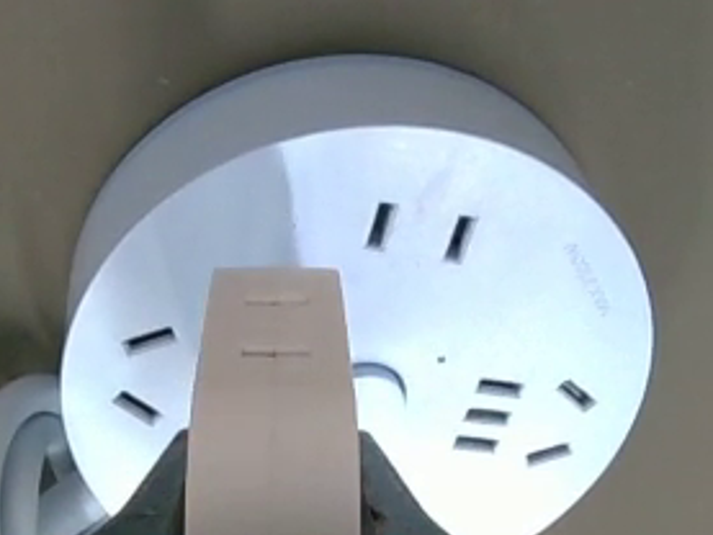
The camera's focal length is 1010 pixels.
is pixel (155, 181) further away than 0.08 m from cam yes
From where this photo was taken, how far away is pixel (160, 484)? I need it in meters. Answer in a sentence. The camera sees pixel (160, 484) at a depth of 0.116 m.
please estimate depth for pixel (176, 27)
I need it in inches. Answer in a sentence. The distance between the lens and pixel (176, 27) is 6.4 in.
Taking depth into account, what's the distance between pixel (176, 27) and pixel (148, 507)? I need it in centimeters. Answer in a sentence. distance from pixel (176, 27) to pixel (148, 507) is roughly 8.5 cm
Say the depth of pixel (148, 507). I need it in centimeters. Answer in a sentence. Relative to the camera, pixel (148, 507) sits at a depth of 10.8 cm.
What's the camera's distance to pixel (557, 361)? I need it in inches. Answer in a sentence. From the viewpoint of this photo, pixel (557, 361) is 6.8 in away.
